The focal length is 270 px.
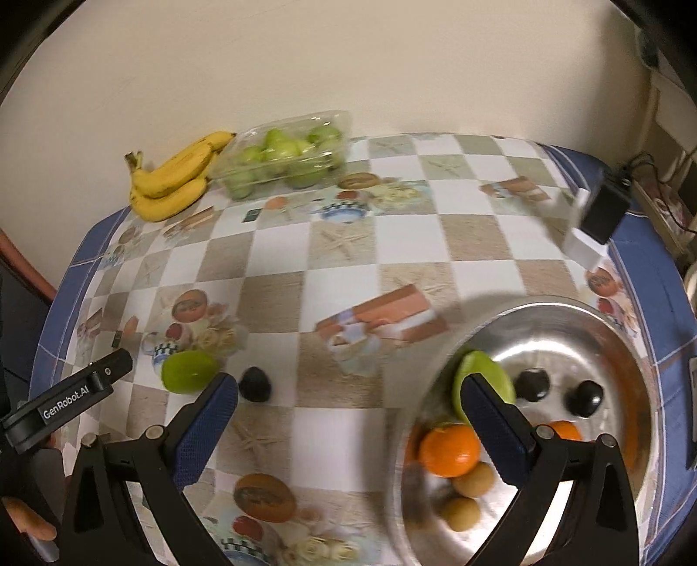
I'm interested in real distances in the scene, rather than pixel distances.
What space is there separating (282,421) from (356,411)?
0.06 metres

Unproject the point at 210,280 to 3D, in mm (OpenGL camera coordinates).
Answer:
(-148, 21, -261)

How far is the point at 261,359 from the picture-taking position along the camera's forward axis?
0.21m

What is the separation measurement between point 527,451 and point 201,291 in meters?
0.29

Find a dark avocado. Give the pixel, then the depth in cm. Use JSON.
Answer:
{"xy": [256, 384], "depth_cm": 17.7}

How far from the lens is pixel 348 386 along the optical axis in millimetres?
187

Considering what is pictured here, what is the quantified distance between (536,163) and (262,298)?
0.40 metres

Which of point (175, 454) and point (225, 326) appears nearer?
point (175, 454)

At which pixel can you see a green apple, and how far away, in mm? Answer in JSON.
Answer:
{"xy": [481, 363], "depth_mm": 150}

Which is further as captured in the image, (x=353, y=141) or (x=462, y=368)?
(x=353, y=141)

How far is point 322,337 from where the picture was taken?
20.9 centimetres

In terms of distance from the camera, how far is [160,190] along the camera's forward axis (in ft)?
1.04

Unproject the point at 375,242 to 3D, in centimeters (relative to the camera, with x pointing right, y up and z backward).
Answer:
(2.6, 5.4, -24.8)

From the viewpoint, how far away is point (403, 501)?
11.8cm

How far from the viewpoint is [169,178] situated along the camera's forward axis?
31.1cm

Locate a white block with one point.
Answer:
[585,249]

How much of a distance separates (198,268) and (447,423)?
29.1 centimetres

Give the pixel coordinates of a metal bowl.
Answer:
[610, 331]

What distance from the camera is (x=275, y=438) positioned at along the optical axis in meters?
0.17

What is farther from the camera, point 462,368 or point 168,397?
point 168,397

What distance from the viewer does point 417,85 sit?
0.934ft
